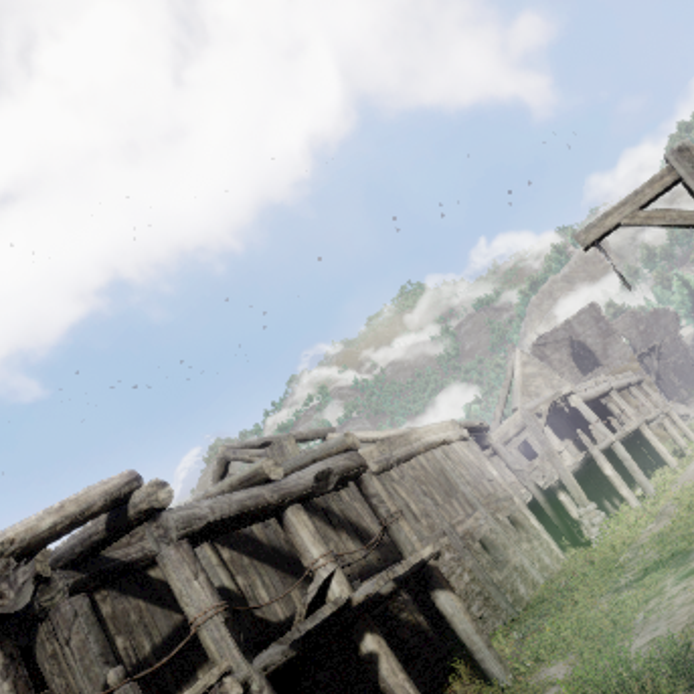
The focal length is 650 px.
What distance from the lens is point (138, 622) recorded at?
33.2 ft

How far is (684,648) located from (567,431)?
893 inches

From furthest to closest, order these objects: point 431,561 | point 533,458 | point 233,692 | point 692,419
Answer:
point 692,419
point 533,458
point 431,561
point 233,692

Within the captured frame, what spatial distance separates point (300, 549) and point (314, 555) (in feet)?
0.85

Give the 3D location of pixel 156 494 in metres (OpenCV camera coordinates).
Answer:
(-2.46, 2.01, 9.06)

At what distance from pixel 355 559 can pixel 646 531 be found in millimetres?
7440

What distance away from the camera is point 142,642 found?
9.92m

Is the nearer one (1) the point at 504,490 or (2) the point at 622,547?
(2) the point at 622,547

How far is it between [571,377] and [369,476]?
37.1m

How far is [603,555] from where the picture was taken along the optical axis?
52.2ft

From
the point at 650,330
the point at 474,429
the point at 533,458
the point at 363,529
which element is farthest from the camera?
the point at 650,330

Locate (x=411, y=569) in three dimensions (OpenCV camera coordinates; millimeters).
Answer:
(1189, 3941, 11156)

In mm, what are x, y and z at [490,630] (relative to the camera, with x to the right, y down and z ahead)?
(3501, 6852, 14922)

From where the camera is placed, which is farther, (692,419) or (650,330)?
(650,330)

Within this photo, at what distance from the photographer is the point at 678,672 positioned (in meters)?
5.86

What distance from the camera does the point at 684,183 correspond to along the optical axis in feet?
21.2

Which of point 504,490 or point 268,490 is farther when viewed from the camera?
point 504,490

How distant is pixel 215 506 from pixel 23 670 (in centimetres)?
313

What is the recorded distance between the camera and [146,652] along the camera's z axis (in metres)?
9.85

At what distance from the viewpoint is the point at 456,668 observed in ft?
40.7

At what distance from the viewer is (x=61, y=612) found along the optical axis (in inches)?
378

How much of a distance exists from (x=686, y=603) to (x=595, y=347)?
39.5 m

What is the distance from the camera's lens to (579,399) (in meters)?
26.0
